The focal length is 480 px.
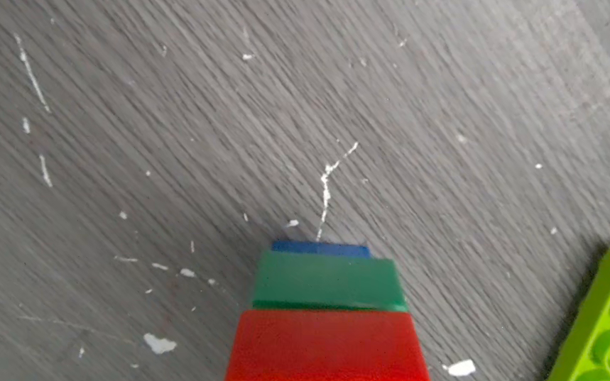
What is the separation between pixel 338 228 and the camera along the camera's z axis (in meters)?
0.153

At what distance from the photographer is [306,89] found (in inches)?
5.48

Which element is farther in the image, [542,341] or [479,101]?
[542,341]

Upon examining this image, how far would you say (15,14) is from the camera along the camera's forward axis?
133mm

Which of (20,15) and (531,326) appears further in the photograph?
(531,326)

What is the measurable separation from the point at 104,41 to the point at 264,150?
0.175 feet

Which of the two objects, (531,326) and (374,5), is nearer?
(374,5)

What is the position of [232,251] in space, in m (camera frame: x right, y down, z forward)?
(-0.023, 0.018, 0.155)

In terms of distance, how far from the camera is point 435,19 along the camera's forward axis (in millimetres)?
133

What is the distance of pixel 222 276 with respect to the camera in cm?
15.8

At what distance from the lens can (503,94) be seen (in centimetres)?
13.9

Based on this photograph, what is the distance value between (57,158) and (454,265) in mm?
129

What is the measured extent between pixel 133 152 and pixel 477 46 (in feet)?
0.346

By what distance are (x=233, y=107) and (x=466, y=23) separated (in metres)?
0.070

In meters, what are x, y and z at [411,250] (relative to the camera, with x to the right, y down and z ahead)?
(0.035, 0.018, 0.155)

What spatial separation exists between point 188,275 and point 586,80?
135 mm

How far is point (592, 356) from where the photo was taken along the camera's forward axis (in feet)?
0.520

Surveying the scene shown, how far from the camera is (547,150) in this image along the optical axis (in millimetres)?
144

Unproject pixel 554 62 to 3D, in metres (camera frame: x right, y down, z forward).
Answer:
(0.072, -0.035, 0.137)

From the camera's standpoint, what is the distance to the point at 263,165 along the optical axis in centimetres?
14.6

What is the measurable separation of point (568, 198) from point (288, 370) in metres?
0.118
